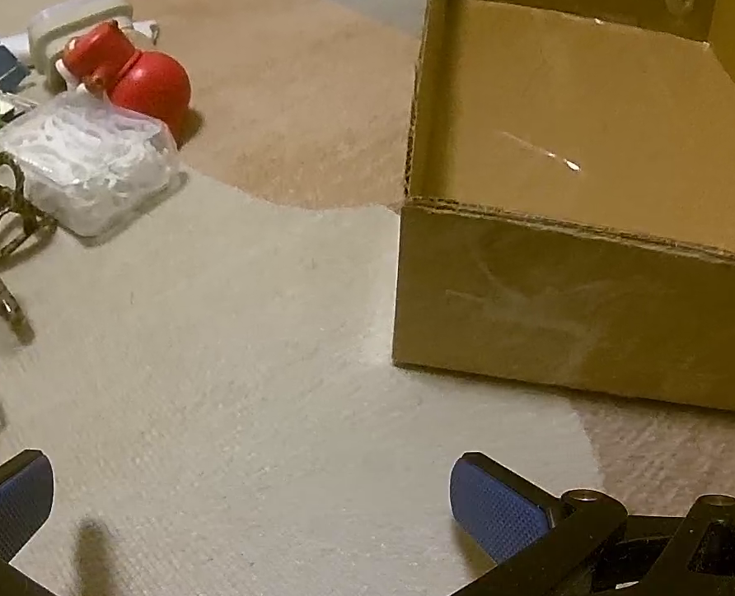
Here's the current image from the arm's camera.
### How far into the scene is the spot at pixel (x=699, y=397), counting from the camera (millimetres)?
Somewhere near 182 mm.

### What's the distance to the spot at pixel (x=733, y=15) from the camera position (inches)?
I'd estimate 13.5 in.

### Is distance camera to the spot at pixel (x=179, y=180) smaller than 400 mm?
Yes.

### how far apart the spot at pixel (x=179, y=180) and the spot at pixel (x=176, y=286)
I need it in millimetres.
Roughly 67 mm in a straight line.

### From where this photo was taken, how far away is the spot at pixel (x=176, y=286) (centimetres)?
The camera is 22.2 cm from the spot at pixel (x=176, y=286).

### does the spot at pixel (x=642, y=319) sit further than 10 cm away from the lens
Yes.

